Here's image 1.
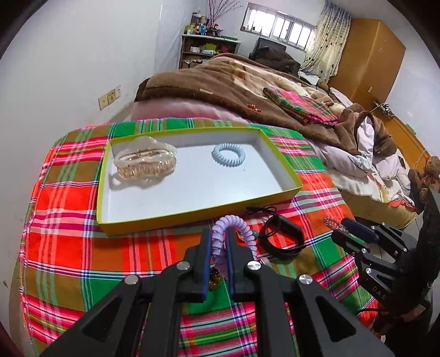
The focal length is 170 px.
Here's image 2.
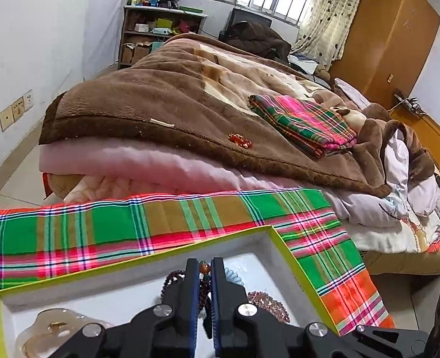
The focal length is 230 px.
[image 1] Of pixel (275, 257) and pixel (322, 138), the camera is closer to pixel (275, 257).
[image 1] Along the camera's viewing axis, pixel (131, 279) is 0.061 metres out.
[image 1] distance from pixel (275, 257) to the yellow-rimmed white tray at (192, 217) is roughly 0.114 metres
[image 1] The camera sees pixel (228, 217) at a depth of 0.139 metres.
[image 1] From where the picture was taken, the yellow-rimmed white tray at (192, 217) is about 0.188 metres away.
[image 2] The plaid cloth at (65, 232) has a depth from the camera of 0.189 metres.
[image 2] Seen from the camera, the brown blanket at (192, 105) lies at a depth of 0.449 metres.
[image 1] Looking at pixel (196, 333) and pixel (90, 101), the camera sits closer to pixel (196, 333).
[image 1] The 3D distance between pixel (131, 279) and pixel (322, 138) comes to 0.648 metres.
